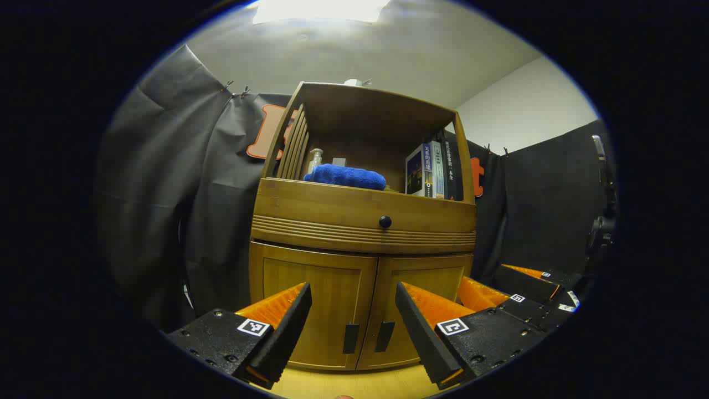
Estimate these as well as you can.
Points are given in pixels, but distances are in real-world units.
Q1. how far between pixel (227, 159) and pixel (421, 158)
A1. Best guess: 801 millimeters.

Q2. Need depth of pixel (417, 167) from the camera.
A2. Somewhere near 602 millimeters.

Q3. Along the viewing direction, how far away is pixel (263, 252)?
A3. Pixel (263, 252) sits about 304 millimeters away.

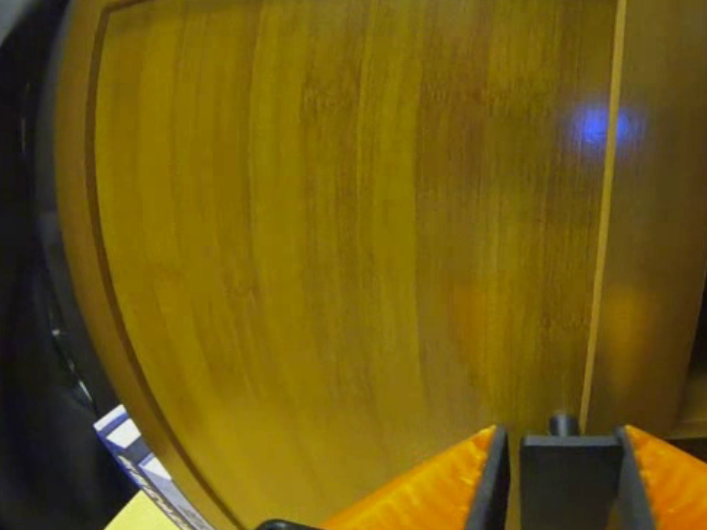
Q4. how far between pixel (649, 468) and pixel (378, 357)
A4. Best guess: 97 millimeters.

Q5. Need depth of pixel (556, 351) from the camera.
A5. Somewhere near 138 millimeters.

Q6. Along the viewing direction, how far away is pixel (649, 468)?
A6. Pixel (649, 468) sits about 97 millimeters away.

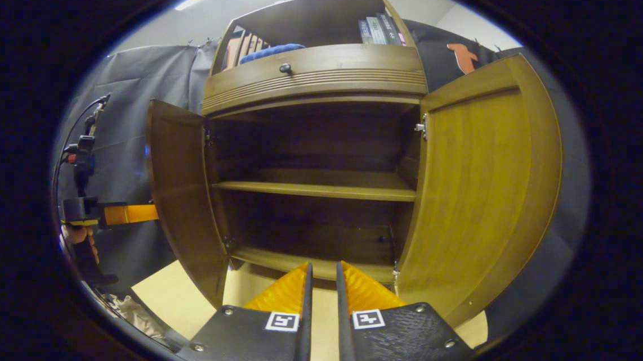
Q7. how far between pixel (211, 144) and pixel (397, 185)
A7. Best guess: 474 millimeters.

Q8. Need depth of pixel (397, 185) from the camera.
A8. Somewhere near 390 millimeters.

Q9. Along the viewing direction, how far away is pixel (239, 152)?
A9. Pixel (239, 152) sits about 505 millimeters away.

